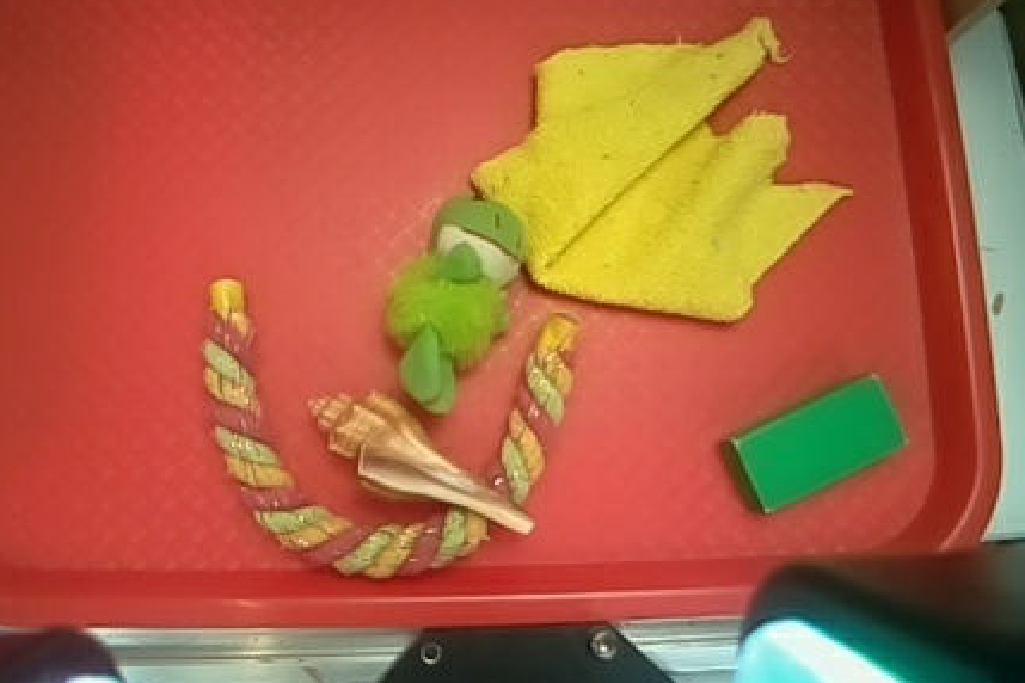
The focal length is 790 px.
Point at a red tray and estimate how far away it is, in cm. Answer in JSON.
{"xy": [87, 17], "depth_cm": 30.1}
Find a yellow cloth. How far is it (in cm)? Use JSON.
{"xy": [658, 185], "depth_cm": 29.8}
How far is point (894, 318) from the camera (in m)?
0.307
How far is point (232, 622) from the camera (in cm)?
26.9
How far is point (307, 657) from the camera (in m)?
0.276
